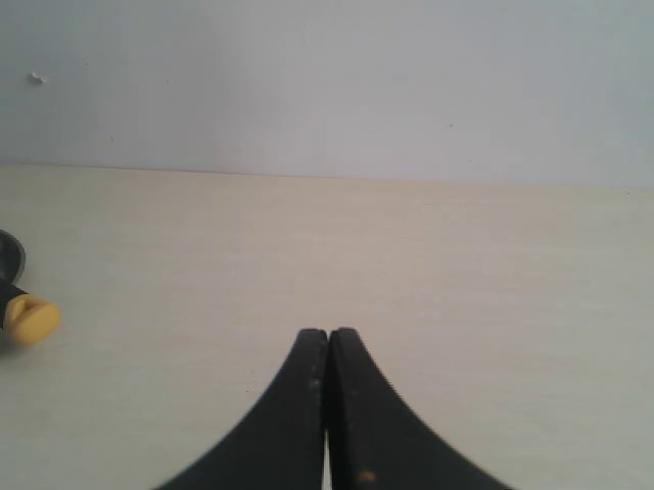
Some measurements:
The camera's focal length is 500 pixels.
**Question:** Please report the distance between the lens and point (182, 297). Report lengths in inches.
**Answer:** approx. 17.9 inches

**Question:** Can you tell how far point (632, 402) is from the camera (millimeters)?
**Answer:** approx. 364 millimeters

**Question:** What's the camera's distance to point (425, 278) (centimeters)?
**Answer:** approx. 48.8 centimeters

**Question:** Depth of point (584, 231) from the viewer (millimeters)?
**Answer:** approx. 575 millimeters

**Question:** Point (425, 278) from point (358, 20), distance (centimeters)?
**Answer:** approx. 31.3 centimeters

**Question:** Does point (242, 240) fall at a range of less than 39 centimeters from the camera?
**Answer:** nope

